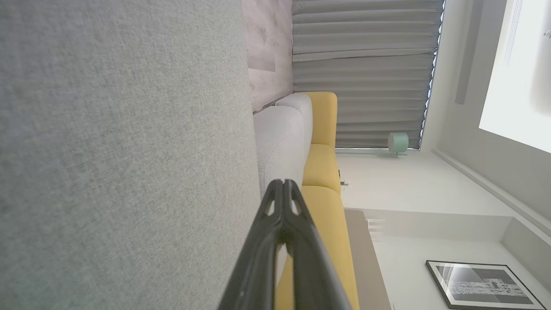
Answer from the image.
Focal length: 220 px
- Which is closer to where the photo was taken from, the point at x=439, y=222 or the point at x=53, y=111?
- The point at x=53, y=111, by the look of it.
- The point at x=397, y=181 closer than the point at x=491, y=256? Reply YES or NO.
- NO.
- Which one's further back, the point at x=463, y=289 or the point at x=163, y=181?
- The point at x=463, y=289 is the more distant one.
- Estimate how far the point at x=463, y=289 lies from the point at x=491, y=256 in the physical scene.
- 0.58 m or so.
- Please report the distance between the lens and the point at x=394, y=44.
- About 3.14 m.
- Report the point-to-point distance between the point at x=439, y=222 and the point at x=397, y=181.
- About 0.65 m.
